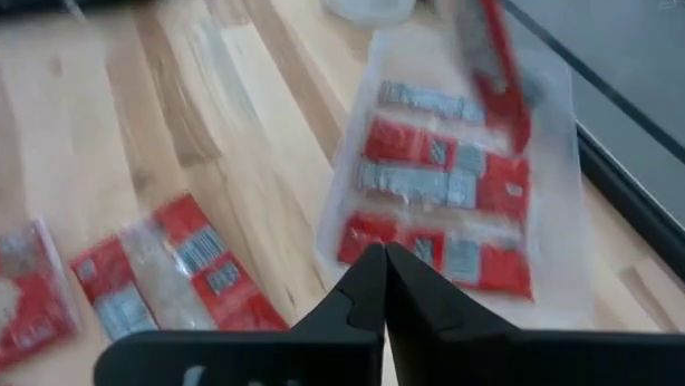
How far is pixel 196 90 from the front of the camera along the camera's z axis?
0.398m

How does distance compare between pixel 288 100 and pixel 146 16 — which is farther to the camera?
pixel 146 16

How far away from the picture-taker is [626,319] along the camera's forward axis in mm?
285

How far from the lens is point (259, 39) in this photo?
0.445 meters

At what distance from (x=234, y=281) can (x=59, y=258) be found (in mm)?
141

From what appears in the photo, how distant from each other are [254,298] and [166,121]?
217 millimetres

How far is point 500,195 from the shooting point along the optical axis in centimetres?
33.3

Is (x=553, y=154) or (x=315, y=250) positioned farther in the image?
(x=553, y=154)

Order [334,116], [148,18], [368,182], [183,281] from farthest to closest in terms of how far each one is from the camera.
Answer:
1. [148,18]
2. [334,116]
3. [368,182]
4. [183,281]

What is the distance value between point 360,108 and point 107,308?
11.44 inches

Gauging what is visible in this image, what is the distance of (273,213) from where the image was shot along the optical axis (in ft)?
1.067

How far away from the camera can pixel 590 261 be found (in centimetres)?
31.1

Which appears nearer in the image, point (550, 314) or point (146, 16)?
point (550, 314)

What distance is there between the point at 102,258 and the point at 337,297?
29.4cm

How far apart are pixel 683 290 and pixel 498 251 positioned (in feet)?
0.531

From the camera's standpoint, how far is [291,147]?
36.3 centimetres

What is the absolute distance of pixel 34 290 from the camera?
0.269m

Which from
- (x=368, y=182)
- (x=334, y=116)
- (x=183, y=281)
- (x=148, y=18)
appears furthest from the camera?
(x=148, y=18)

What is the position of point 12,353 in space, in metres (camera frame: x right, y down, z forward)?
(-0.226, 0.110, 0.249)

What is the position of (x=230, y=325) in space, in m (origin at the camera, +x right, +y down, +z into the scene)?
(-0.082, 0.097, 0.264)

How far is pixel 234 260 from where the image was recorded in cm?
28.9

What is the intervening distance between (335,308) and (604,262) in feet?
1.114

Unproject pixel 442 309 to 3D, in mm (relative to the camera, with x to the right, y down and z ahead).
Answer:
(18, 21, 65)
